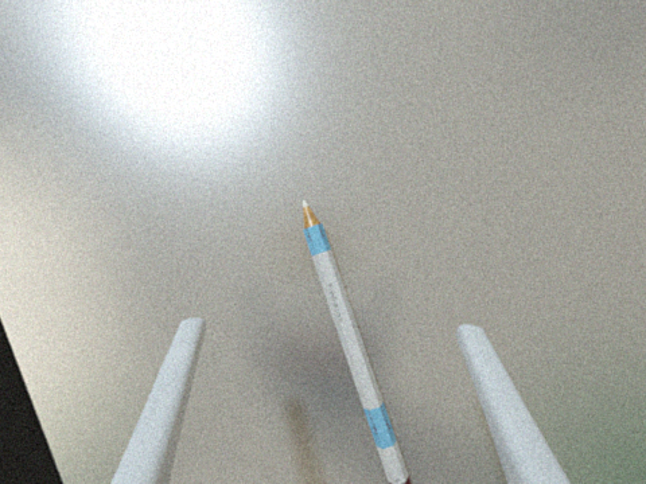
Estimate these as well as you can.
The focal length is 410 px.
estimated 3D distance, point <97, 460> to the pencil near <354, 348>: 13.1 cm
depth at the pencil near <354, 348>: 18.0 cm
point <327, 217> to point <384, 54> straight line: 7.9 cm
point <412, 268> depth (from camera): 19.0 cm
